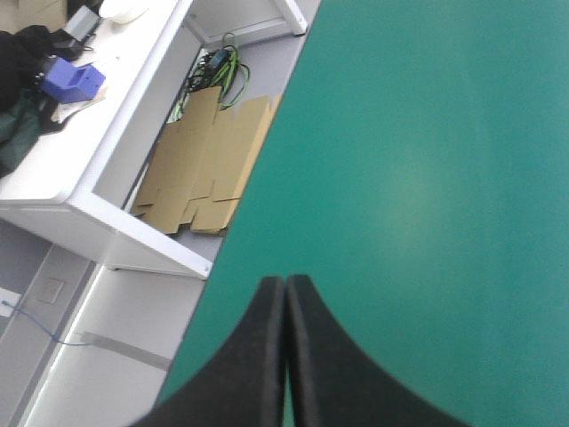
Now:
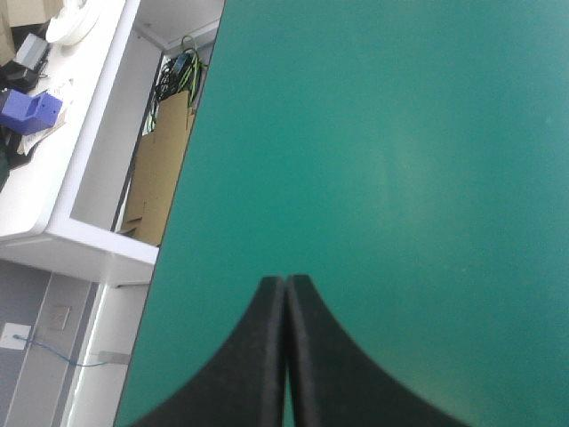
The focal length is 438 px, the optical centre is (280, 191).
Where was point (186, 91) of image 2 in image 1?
[219, 86]
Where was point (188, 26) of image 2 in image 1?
[232, 23]
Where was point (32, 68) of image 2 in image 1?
[79, 39]
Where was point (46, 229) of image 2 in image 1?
[67, 200]
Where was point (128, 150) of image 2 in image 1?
[151, 136]
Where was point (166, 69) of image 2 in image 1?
[202, 62]
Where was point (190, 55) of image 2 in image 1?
[229, 52]
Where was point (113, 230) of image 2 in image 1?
[121, 212]
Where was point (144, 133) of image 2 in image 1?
[169, 122]
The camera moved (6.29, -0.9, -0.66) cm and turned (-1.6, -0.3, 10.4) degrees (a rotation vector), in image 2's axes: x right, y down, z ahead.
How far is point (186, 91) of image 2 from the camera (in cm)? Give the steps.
In image 1: (219, 86)
Lens distortion: small
Without the rotation = (219, 86) rotated by (1.6, 0.3, -10.4) degrees = (202, 86)
Parallax in x = 202 - 186 = 16 px
Pixels from centre = 202 - 280 = -78 px
Depth = (focal length * move right - pixels from centre * move ahead) / parallax = (438 * 6.29 - (-78) * (-0.66)) / 16 = (2755.02 - 51.48) / 16 = 2703.54 / 16 = 169.0 cm
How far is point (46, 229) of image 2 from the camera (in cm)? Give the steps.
In image 1: (67, 200)
Lens distortion: small
Without the rotation = (67, 200) rotated by (1.6, 0.3, -10.4) degrees = (74, 226)
Parallax in x = 74 - 46 = 28 px
Pixels from centre = 74 - 280 = -206 px
Depth = (focal length * move right - pixels from centre * move ahead) / parallax = (438 * 6.29 - (-206) * (-0.66)) / 28 = (2755.02 - 135.96) / 28 = 2619.06 / 28 = 93.5 cm
